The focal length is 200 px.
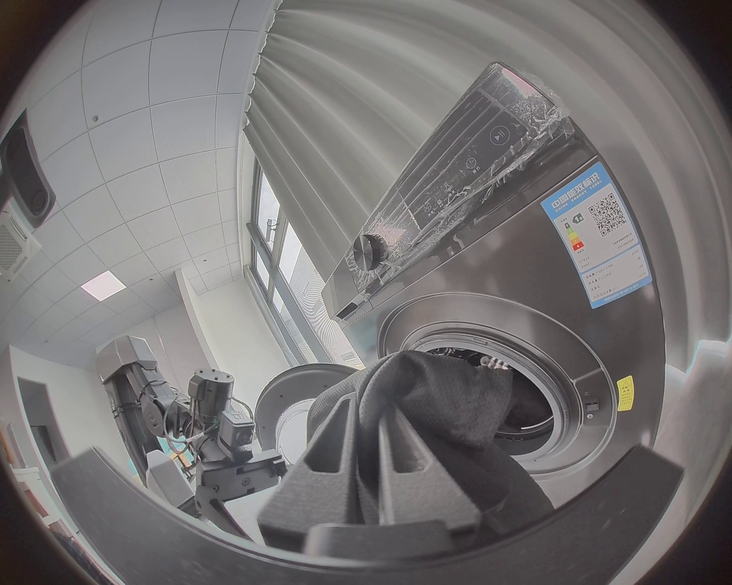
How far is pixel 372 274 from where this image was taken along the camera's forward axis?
32.4cm

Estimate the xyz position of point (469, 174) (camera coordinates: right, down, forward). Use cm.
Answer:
(9.7, -11.0, 15.6)

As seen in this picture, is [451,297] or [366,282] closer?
[451,297]

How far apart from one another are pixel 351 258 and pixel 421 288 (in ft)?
0.51

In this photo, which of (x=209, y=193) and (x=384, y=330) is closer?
(x=384, y=330)

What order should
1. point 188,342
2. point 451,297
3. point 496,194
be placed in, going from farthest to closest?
point 188,342, point 451,297, point 496,194

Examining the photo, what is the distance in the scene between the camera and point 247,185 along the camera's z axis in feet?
7.05

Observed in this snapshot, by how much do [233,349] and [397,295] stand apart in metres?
3.87

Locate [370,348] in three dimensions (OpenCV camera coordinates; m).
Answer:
(0.010, 0.134, 0.462)

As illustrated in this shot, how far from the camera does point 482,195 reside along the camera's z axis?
6.14 inches

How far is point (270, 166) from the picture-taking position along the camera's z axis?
1229 millimetres

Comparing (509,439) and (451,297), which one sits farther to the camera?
(509,439)

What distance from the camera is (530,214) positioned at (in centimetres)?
13.6

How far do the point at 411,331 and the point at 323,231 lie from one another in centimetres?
89.2

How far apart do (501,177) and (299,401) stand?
561 mm

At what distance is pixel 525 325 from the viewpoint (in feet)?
0.60

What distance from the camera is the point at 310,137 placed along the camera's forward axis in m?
0.86

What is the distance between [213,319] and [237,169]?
272.9 cm

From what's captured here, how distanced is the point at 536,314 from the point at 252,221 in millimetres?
3398

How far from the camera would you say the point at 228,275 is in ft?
11.36

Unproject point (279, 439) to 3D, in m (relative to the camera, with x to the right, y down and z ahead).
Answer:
(-0.235, 0.399, 0.433)

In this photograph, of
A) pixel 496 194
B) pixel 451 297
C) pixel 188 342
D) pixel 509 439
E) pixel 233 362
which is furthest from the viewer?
pixel 233 362

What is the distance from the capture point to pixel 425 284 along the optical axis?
0.26 meters
